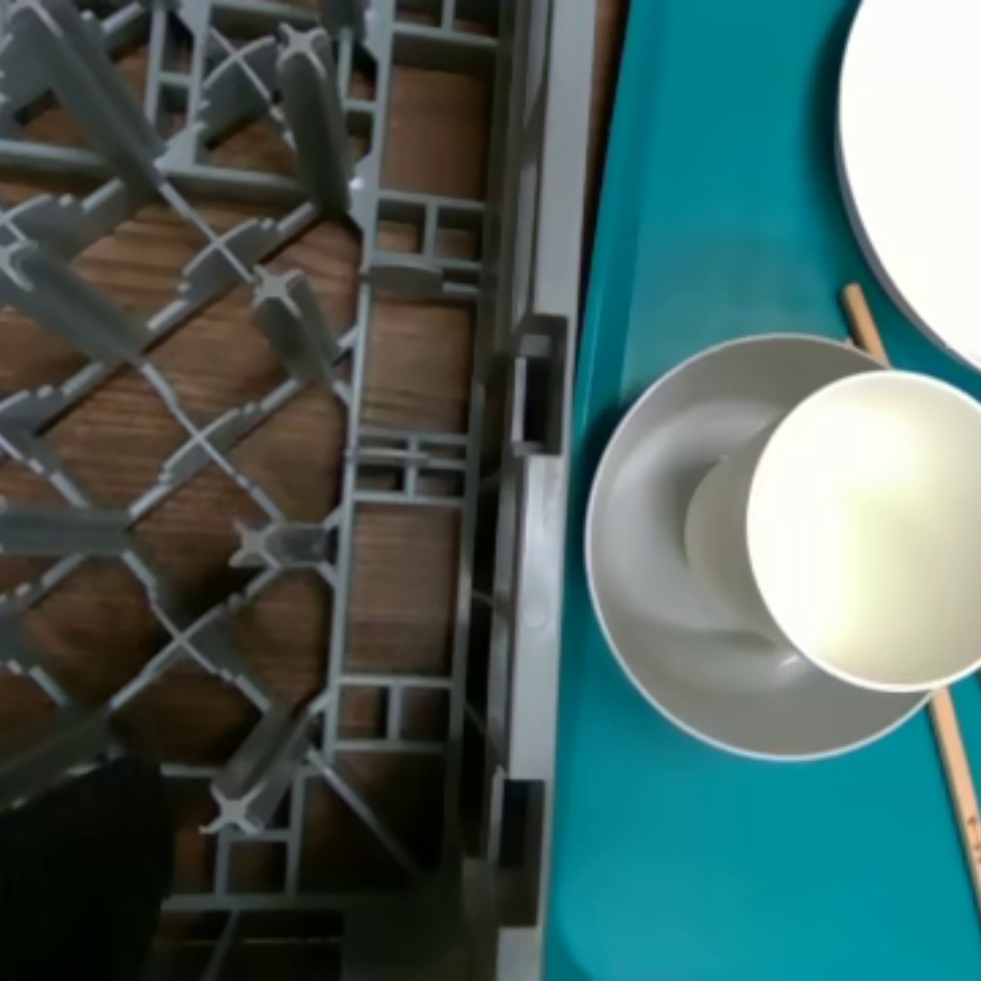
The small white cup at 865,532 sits 14.3 cm from the gripper's fingertips.
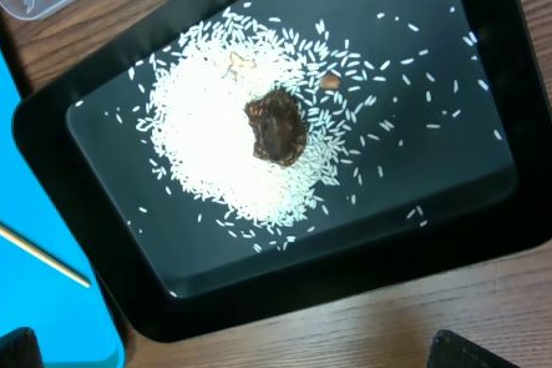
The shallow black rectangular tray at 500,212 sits 21.0 cm from the gripper's fingertips.
